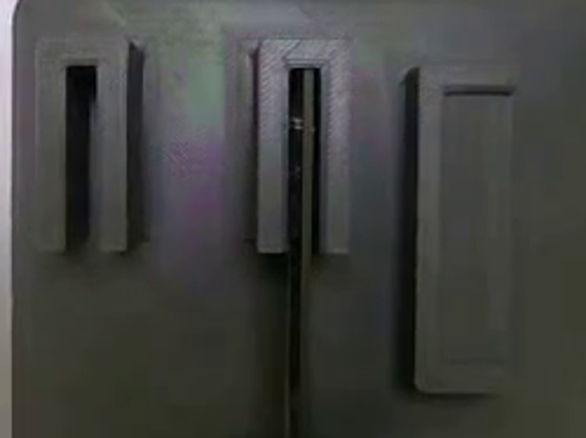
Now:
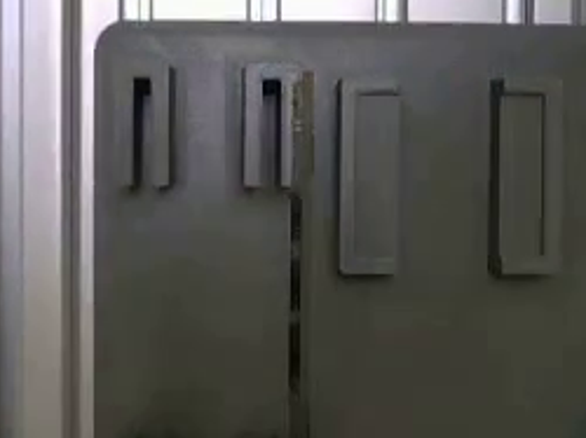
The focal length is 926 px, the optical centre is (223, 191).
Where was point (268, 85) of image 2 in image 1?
[297, 77]
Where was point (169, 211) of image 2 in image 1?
[133, 282]
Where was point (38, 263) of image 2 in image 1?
out of view
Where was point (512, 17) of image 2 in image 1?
out of view
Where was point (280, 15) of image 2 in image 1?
out of view
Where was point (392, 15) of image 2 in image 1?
out of view
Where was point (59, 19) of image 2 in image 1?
out of view
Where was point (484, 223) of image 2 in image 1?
out of view
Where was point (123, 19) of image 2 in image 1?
out of view
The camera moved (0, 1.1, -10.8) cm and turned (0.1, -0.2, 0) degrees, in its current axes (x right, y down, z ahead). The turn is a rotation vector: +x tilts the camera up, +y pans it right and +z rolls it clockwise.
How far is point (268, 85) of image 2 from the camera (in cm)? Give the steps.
Match in image 1: (297, 77)
Lens distortion: small
Corrected for the turn = (297, 77) rotated by (-0.1, 0.2, 0) degrees = (300, 79)
Disparity in x = 300 - 268 = 32 px
Pixels from centre = 300 - 223 = 77 px
Depth = (focal length × move right - pixels from centre × move ahead) / disparity = (926 × 0 - 77 × (-10.8)) / 32 = (0 - (-831.6)) / 32 = 831.6 / 32 = 26.0 cm
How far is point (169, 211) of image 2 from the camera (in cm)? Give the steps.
Match in image 1: (133, 282)
Lens distortion: small
Corrected for the turn = (133, 282) rotated by (-0.1, 0.2, 0) degrees = (136, 284)
Disparity in y = 284 - 211 = 73 px
Pixels from centre = 284 - 191 = 93 px
Depth = (focal length × move down - pixels from centre × move ahead) / disparity = (926 × 1.1 - 93 × (-10.8)) / 73 = (1018.6 - (-1004.4)) / 73 = 2023 / 73 = 27.7 cm
